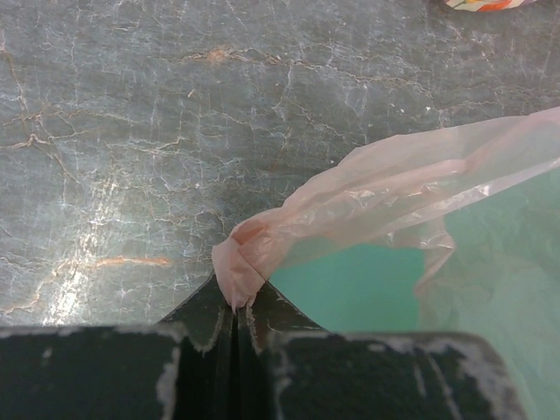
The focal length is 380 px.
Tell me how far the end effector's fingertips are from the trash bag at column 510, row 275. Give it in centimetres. 34.0
